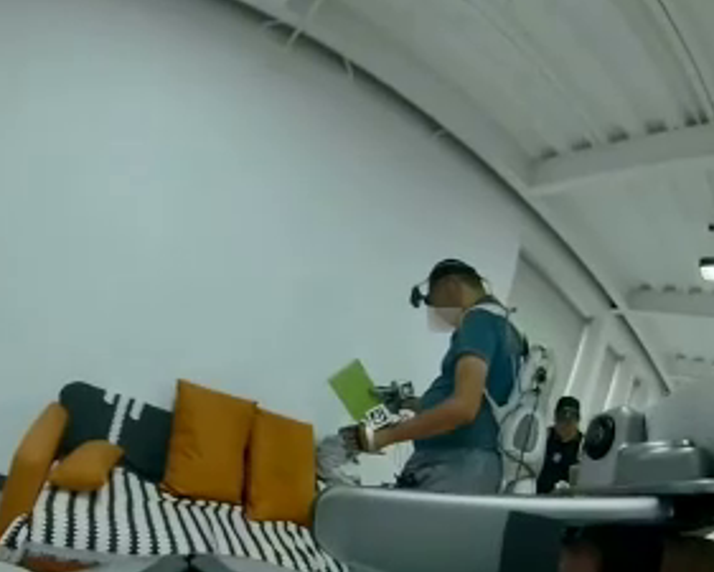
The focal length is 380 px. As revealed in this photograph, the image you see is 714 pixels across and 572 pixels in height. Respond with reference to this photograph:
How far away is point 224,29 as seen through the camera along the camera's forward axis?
1.792 m

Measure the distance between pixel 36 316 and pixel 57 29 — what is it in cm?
139.5

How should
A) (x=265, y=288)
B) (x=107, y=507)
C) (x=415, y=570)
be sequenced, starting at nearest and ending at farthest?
(x=415, y=570) < (x=107, y=507) < (x=265, y=288)

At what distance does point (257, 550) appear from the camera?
3.726 feet

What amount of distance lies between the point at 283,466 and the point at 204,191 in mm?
1303

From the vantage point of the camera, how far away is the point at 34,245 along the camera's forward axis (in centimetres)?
122.0

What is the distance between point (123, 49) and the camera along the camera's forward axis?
1.496 meters

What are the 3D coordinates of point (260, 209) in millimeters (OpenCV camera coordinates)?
(-437, -372, 1823)

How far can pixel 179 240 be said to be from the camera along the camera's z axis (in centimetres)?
159.0

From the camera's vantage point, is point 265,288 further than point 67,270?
Yes

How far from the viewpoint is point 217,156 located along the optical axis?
1720 mm

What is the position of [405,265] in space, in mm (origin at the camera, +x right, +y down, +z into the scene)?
(268, -113, 2293)

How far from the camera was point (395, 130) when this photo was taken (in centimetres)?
231.9

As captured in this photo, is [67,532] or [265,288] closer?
[67,532]

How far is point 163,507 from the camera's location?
1.071 meters

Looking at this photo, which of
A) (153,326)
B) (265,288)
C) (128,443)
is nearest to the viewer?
(128,443)

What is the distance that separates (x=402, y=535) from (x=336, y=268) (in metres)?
1.948

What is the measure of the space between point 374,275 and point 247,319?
75.2cm

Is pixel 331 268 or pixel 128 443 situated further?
pixel 331 268

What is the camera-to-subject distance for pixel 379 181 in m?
2.229

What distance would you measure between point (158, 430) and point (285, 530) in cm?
69.2

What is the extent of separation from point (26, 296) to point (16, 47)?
47.51 inches

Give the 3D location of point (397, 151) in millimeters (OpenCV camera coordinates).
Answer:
(253, -759, 2316)
